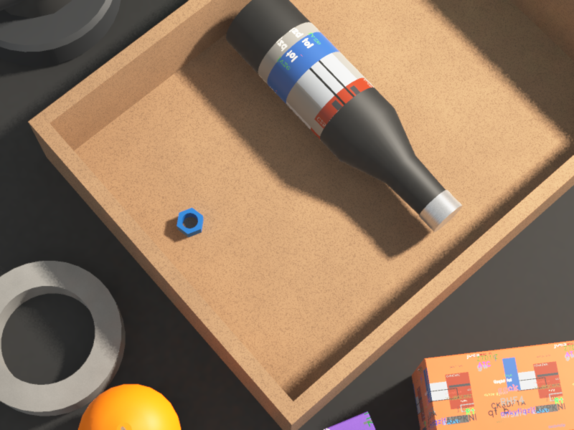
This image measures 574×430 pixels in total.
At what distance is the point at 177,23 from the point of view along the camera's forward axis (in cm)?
86.3

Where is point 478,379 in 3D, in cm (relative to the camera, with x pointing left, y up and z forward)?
(-13.6, -11.7, 78.6)

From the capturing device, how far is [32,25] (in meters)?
0.904

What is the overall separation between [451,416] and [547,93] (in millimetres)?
305

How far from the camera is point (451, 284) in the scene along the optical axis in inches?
32.02

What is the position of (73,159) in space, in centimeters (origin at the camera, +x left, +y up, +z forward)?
(15.9, 4.1, 82.6)

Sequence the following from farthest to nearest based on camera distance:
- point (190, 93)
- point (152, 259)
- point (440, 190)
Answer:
point (190, 93) > point (440, 190) > point (152, 259)

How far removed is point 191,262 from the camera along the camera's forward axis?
878 millimetres

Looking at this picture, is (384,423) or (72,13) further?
(72,13)

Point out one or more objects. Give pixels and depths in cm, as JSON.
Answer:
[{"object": "bottle", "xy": [336, 103], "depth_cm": 86.0}]

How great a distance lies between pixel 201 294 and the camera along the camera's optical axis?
0.871 metres

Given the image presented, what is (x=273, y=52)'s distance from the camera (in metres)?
0.876

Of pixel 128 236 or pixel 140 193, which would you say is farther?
pixel 140 193

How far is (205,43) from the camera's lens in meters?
0.925

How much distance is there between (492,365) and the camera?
0.790 metres

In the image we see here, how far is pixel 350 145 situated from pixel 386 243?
0.283 feet

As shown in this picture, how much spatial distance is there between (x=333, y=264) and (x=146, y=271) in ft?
0.489

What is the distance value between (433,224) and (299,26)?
190 millimetres
